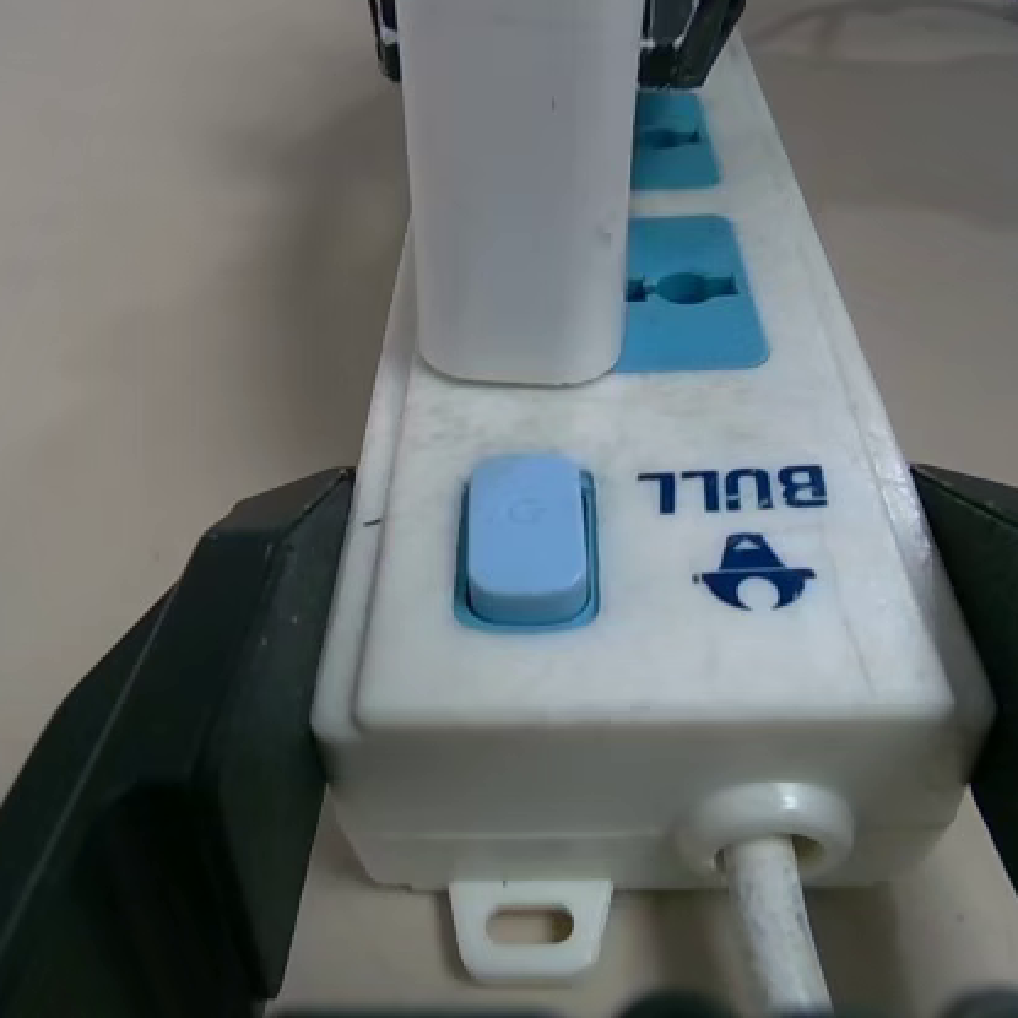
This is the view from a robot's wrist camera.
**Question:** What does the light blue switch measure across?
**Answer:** It measures about 1.1cm.

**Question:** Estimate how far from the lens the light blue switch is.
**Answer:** Close to 8.5cm.

